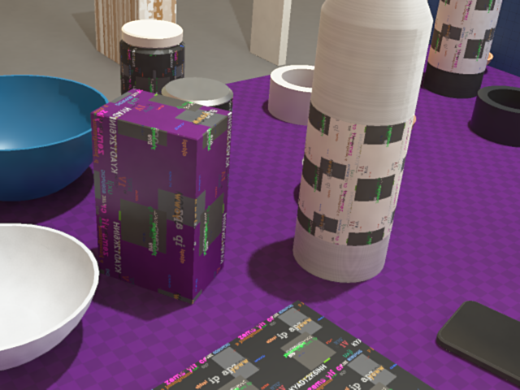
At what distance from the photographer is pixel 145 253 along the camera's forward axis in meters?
0.57

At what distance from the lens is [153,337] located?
0.54 m

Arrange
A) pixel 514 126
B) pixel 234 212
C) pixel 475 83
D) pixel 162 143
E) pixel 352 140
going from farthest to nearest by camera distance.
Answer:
1. pixel 475 83
2. pixel 514 126
3. pixel 234 212
4. pixel 352 140
5. pixel 162 143

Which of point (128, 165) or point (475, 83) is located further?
point (475, 83)

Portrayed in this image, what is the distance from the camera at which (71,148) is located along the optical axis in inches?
25.39

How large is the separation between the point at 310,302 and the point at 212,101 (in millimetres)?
226

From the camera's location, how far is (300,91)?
2.931 feet

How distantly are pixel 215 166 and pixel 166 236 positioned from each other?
69 millimetres

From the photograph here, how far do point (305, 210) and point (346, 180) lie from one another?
0.190 ft

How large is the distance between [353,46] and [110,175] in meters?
0.22

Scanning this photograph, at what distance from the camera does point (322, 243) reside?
604 millimetres

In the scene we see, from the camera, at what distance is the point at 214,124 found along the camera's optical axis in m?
0.52

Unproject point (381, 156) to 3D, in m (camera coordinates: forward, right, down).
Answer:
(0.556, 0.099, -0.031)

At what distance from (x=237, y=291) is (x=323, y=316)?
0.257 ft

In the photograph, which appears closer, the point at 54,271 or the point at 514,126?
the point at 54,271

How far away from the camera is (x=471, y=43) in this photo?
100.3 centimetres

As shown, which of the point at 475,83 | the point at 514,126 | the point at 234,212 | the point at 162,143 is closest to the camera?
the point at 162,143

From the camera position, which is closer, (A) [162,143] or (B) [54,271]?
(A) [162,143]

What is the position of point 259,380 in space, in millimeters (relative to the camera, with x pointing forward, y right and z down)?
(491, 0, 134)

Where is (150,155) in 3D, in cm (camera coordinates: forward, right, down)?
(52.1, -8.4, -3.0)

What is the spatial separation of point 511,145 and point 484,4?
219 millimetres

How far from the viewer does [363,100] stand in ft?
1.74

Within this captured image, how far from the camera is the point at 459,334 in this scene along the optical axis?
0.55 metres
